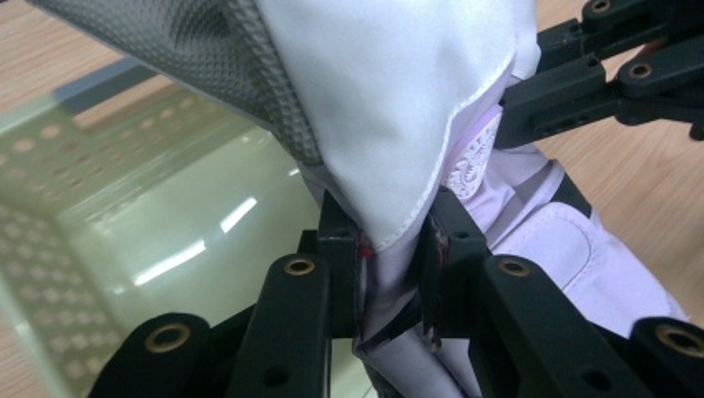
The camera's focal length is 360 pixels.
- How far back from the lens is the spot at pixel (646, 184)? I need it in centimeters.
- Roughly 33.3 cm from the viewpoint.
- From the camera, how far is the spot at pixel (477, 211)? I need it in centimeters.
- Around 11.8 cm.
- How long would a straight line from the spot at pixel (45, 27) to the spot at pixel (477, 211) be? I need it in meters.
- 0.381 m or so.
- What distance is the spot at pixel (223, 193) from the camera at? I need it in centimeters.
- Close to 27.4 cm.
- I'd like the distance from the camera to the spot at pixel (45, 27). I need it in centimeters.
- Roughly 30.1 cm from the viewpoint.
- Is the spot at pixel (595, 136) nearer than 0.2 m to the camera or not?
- Nope.
